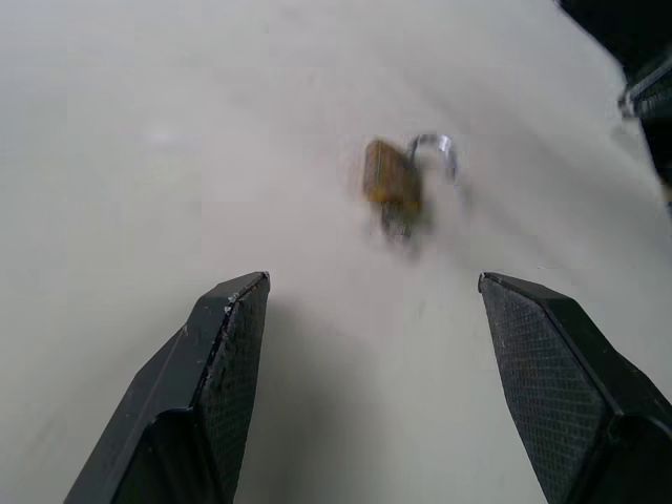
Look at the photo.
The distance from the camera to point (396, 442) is 10 centimeters.
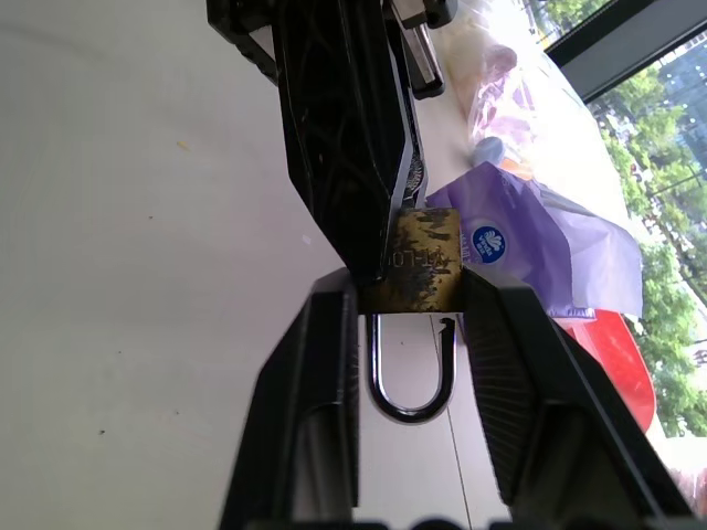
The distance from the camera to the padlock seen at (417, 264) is 10 centimeters.
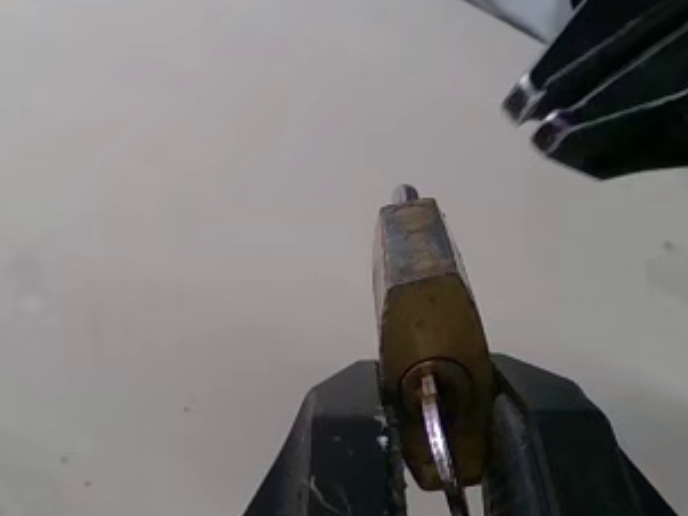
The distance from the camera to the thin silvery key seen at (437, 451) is 9 centimeters.
